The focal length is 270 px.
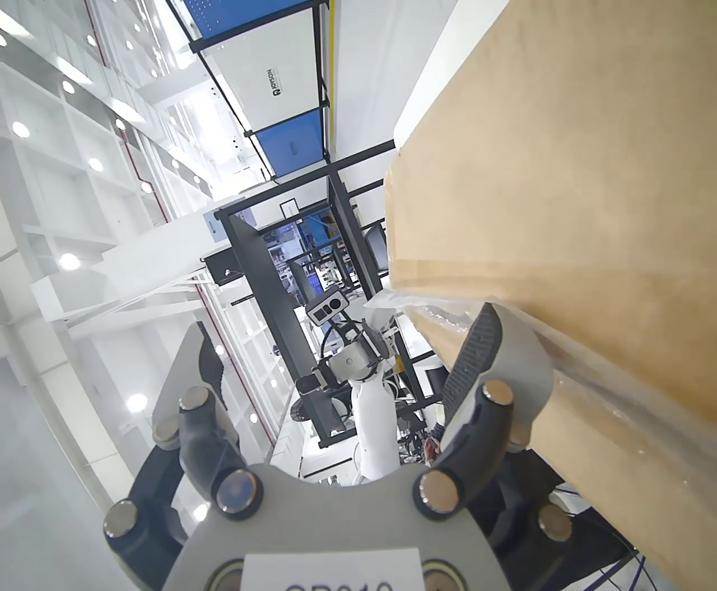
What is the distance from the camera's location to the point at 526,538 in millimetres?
63

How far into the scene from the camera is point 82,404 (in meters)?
2.940

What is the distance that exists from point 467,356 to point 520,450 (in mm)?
29

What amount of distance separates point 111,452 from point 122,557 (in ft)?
14.348

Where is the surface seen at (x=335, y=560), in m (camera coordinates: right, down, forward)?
(-0.003, 0.050, 0.051)

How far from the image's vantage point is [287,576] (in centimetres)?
4.9

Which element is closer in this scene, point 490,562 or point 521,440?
point 490,562

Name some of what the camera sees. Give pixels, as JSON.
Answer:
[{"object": "crinkled clear tape", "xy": [594, 387]}]

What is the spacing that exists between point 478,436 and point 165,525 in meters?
0.079

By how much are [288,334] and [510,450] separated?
80.4 centimetres

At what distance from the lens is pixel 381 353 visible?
0.394m

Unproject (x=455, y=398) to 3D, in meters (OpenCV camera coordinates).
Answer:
(0.032, 0.030, 0.082)

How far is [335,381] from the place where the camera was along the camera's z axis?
38.6cm

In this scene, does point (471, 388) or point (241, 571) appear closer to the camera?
point (241, 571)

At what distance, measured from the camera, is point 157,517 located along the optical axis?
6.3cm

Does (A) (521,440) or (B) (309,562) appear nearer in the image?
(B) (309,562)

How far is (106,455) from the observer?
3013mm

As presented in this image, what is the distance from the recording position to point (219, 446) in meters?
0.070
